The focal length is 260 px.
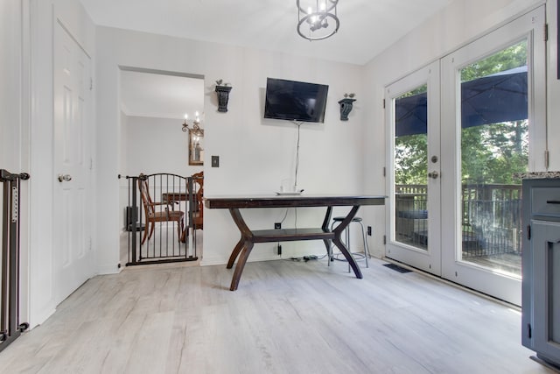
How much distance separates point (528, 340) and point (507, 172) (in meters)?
1.16

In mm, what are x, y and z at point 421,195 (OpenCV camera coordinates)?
(1441, 89, 2654)

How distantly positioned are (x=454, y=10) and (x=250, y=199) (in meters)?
2.37

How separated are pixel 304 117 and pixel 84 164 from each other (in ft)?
7.43

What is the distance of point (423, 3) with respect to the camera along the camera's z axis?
2287 mm

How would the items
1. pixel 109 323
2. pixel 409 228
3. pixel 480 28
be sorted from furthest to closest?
pixel 409 228
pixel 480 28
pixel 109 323

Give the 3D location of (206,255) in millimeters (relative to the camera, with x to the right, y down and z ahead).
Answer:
(-798, 745, 2842)

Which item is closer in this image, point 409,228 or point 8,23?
point 8,23

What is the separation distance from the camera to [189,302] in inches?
75.9

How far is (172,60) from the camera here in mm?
2766

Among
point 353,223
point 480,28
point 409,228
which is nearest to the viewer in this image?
point 480,28

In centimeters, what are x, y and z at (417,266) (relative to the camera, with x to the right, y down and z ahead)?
(141, 81, 265)

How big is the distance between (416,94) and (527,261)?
6.46 ft

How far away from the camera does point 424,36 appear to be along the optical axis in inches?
100

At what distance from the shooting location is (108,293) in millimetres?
2080

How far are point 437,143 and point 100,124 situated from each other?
10.6 feet

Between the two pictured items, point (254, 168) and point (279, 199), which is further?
point (254, 168)

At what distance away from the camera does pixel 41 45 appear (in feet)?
5.51

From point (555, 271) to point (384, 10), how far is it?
7.67 feet

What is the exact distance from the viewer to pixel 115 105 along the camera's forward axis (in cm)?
258

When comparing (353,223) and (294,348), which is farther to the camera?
(353,223)

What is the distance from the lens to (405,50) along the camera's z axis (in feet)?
9.14

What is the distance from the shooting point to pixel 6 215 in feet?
4.67
